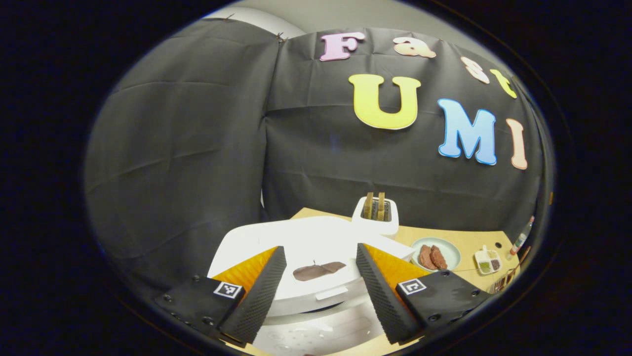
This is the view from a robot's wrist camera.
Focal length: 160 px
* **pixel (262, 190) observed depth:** 102.4 cm
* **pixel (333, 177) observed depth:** 79.6 cm
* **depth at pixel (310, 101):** 75.3 cm
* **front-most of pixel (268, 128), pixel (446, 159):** Pixel (446, 159)
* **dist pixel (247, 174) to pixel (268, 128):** 33.7 cm
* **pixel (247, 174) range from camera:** 81.0 cm
